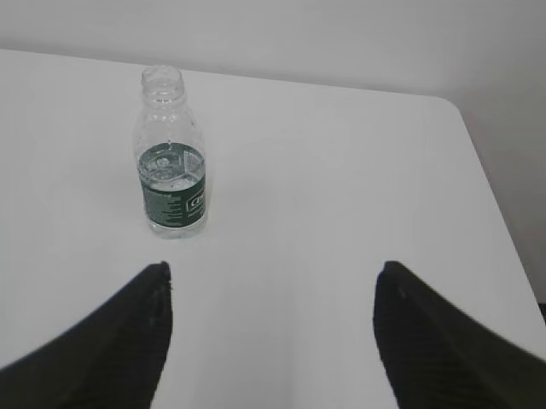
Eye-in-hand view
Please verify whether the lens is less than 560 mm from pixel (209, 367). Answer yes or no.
Yes
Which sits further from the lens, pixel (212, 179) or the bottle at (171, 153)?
Pixel (212, 179)
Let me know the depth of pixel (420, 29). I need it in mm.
559 mm
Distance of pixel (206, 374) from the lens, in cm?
34 cm
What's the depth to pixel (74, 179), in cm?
45 cm
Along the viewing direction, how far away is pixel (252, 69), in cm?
62 cm
